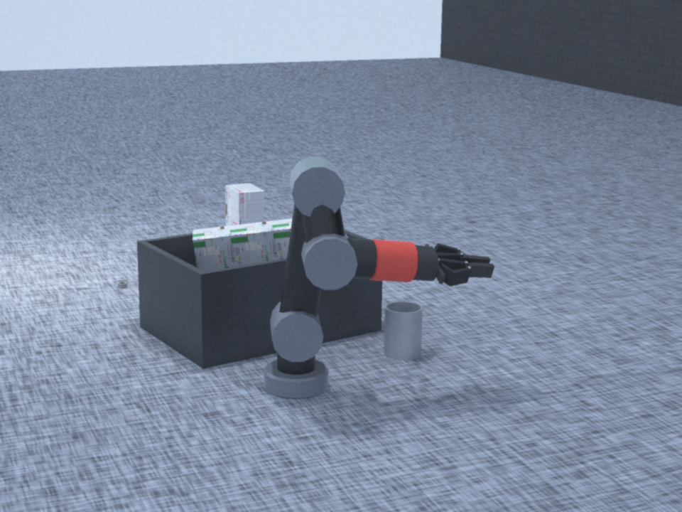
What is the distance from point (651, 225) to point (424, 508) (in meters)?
1.73

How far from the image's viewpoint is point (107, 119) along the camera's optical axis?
15.315 ft

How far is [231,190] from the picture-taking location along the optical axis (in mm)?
2566

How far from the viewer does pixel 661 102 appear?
5.39m

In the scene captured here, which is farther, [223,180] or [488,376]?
[223,180]

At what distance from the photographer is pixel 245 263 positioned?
2.10 m

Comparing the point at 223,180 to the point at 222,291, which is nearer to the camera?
the point at 222,291

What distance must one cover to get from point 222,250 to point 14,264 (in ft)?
2.39

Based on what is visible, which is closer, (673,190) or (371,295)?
(371,295)

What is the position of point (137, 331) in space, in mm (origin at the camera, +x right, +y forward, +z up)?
(-384, 2156, -143)

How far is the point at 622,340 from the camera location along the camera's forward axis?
2139 mm

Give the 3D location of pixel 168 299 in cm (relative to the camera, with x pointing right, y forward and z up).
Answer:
(-30.9, 205.3, -7.8)

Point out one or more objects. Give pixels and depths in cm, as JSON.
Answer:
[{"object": "box", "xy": [241, 244], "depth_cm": 207.9}]

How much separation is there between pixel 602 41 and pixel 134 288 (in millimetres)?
3949

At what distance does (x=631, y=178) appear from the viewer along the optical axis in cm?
363.4

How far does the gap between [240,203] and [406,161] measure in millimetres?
1427

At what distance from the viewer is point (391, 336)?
6.639 feet

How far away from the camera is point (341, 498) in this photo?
1.52 m
